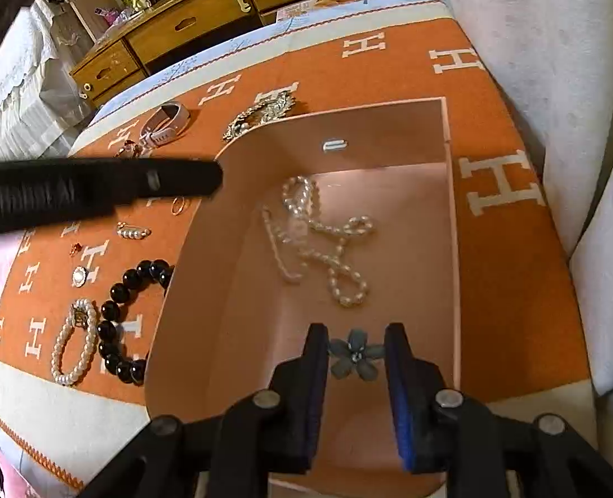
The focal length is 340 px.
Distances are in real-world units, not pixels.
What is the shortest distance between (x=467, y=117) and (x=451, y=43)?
122 millimetres

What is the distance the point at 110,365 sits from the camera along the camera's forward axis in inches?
7.62

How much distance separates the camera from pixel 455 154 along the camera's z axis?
0.19 metres

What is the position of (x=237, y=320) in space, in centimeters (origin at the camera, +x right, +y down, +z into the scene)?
(-3.8, 3.9, 18.1)

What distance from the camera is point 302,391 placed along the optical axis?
8.4 centimetres

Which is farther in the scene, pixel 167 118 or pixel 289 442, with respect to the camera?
pixel 167 118

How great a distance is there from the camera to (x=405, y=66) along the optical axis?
0.859 feet

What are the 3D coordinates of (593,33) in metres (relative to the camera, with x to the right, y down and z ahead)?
(0.090, -0.072, 0.064)

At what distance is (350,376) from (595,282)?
117 mm

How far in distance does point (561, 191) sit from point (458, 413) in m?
0.13

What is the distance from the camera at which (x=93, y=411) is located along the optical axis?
7.63 inches

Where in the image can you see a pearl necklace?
(321, 240)

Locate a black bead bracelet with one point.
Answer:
(131,318)

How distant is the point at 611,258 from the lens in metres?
0.09

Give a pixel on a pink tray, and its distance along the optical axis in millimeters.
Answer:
(242, 307), 185 millimeters

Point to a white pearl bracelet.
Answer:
(75,344)

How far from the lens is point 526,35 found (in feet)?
0.56

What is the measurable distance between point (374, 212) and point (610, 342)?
13.7 cm

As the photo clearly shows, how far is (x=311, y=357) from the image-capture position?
99mm

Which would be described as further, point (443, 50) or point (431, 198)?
point (443, 50)

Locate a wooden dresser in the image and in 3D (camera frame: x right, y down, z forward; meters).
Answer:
[220,11], at (-0.312, -0.766, 0.899)

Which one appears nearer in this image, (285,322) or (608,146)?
(608,146)
